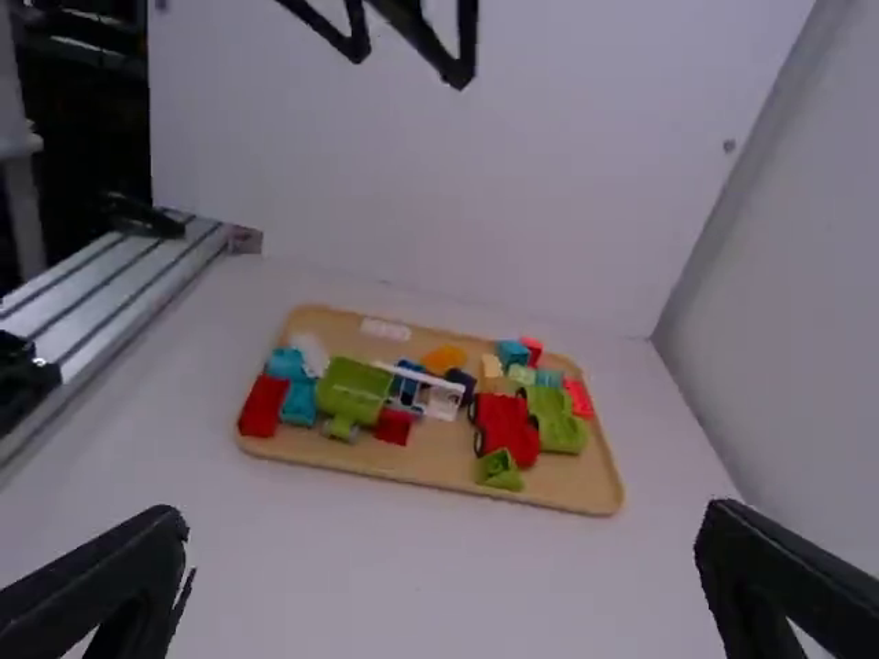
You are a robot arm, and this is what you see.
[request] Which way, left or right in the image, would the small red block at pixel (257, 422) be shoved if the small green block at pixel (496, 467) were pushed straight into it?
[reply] left
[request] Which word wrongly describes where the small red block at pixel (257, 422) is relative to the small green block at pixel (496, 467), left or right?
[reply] right
